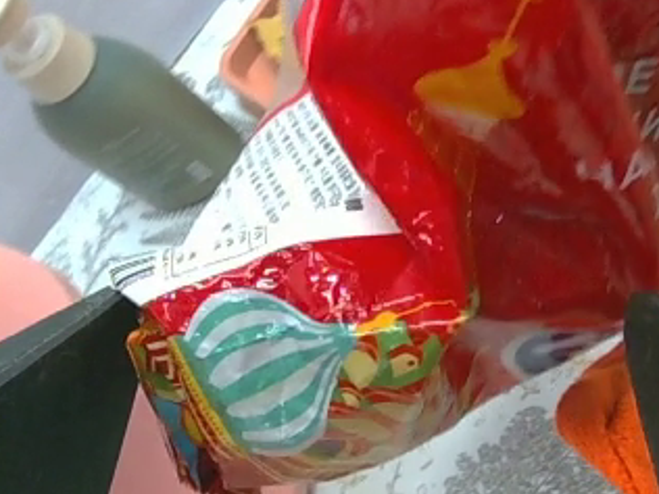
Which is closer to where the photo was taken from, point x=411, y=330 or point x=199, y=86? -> Point x=411, y=330
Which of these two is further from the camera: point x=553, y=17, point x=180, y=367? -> Point x=180, y=367
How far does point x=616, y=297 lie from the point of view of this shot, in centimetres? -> 13.9cm
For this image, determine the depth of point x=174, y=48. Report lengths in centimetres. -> 66.0cm
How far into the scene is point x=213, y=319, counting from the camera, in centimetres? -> 12.6cm
